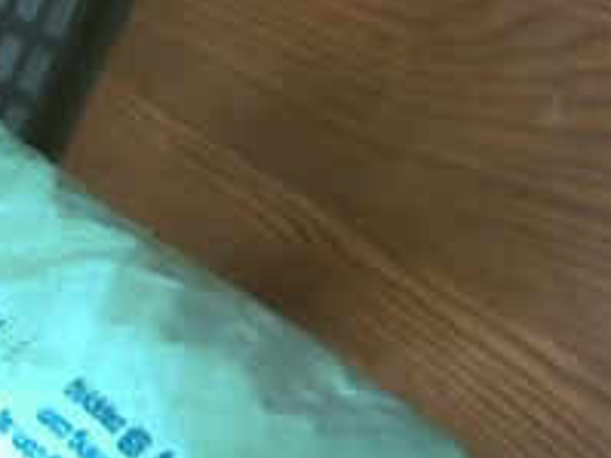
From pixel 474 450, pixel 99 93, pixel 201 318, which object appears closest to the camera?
pixel 201 318

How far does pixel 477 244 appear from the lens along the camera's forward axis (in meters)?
0.443

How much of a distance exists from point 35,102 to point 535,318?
335 millimetres

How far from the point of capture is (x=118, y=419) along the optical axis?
0.235 ft

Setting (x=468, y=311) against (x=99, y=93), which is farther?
(x=99, y=93)

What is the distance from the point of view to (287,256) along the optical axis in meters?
0.503

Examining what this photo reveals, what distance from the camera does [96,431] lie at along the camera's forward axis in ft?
0.233

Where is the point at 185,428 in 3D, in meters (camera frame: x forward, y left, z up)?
(0.071, 0.009, -0.014)

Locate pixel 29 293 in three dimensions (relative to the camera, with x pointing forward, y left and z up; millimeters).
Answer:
(81, 23, -5)

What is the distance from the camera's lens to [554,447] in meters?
0.398

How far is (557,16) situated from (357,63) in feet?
0.327

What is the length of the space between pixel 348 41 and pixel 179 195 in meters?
0.125

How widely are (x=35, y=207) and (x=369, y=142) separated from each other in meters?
0.407

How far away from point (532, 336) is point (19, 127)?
13.35 inches

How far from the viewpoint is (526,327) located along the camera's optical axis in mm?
419

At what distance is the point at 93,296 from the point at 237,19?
19.80 inches

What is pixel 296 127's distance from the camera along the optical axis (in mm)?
523

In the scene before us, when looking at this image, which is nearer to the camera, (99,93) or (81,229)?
(81,229)

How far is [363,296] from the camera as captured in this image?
0.471 metres

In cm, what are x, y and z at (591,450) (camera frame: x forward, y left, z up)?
(39.0, -10.8, -8.5)

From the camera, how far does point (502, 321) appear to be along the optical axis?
42.6cm

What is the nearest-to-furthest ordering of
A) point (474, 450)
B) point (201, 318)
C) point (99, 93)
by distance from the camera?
point (201, 318)
point (474, 450)
point (99, 93)
